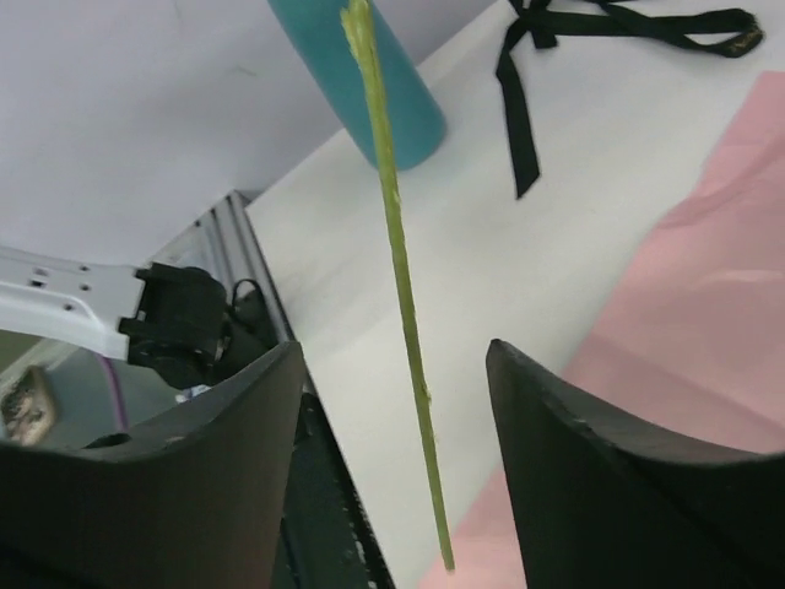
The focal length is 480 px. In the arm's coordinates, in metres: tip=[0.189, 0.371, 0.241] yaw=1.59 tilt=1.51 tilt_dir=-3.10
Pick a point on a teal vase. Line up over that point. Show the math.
Teal vase: pixel (312, 25)
Going straight down, the gripper lands at: (556, 498)
Gap right in the picture ≈ -0.090 m
Gap up in the picture ≈ 0.348 m
Picture right, in the arm's axes = (cos(yaw), sin(yaw)) = (cos(1.59), sin(1.59)) = (-0.019, 1.000)
Picture up, in the arm's axes = (-sin(yaw), cos(yaw)) = (-1.000, -0.019)
Move = gap right × picture right + gap up × picture up = -0.090 × (-0.019, 1.000) + 0.348 × (-1.000, -0.019) = (-0.346, -0.097) m
New position = tip + move = (0.189, 0.371) + (-0.346, -0.097) = (-0.157, 0.274) m
Length of the move = √((-0.346)² + (-0.097)²) = 0.359 m
Lined up before the move (within 0.02 m)? 0.359 ≥ 0.02, so no
